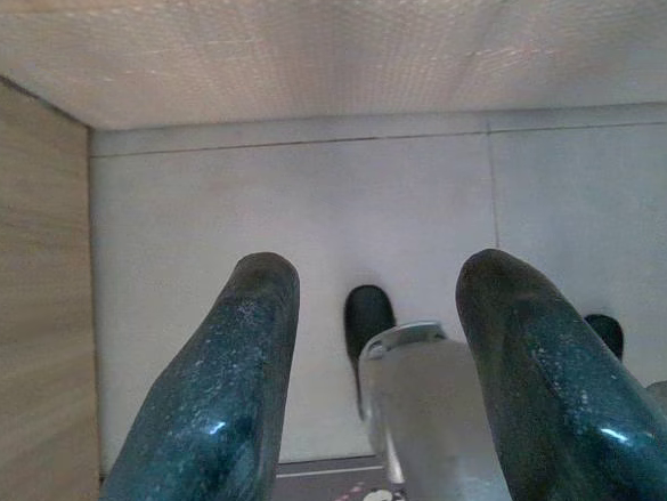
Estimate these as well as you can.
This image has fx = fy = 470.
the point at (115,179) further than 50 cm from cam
yes
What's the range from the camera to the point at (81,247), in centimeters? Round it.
Roughly 60 cm from the viewpoint.
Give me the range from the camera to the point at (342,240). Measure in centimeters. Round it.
64 cm or so.
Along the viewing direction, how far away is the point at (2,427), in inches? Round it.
Close to 18 in.
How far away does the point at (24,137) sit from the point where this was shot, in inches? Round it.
Roughly 20 in from the viewpoint.
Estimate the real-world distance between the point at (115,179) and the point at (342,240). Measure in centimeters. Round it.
I'd say 33 cm.
